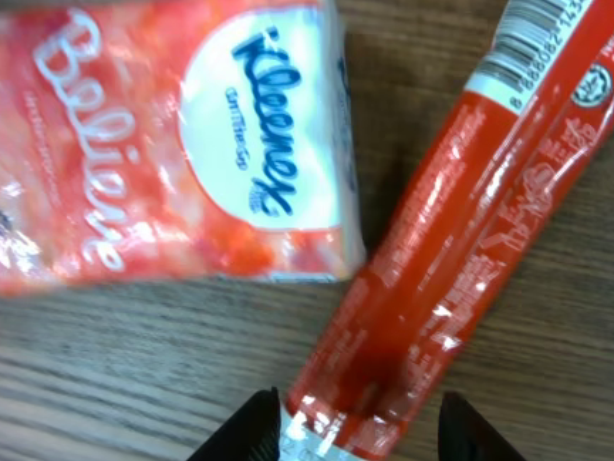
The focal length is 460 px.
**Suppose a fan blew on the orange-and-white packet at [587, 40] from the side that faces away from the centre of the picture. Which way would it get pushed, left or right?**
left

**Does moving the barcode at [543, 12] to the image centre require decreasing its x-coordinate?**
yes

